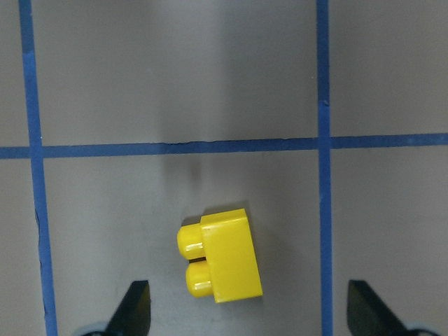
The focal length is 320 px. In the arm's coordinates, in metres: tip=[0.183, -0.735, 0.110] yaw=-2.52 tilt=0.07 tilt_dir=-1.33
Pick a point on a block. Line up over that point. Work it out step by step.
Block: pixel (222, 255)
Going straight down, the gripper lands at: (240, 240)
Gap right in the image ≈ -0.014 m
Gap up in the image ≈ -0.011 m
Image right, in the arm's axes = (cos(yaw), sin(yaw)) = (cos(-2.52), sin(-2.52)) = (-0.813, -0.582)
Image up, in the arm's axes = (-sin(yaw), cos(yaw)) = (0.582, -0.813)
Move = gap right * image right + gap up * image up = -0.014 * (-0.813, -0.582) + (-0.011) * (0.582, -0.813) = (0.005, 0.017) m
New position = tip + move = (0.183, -0.735) + (0.005, 0.017) = (0.188, -0.718) m
Length of the move = sqrt(0.005^2 + 0.017^2) = 0.018 m
Lined up already (within 0.02 m)? 0.018 < 0.02, so yes
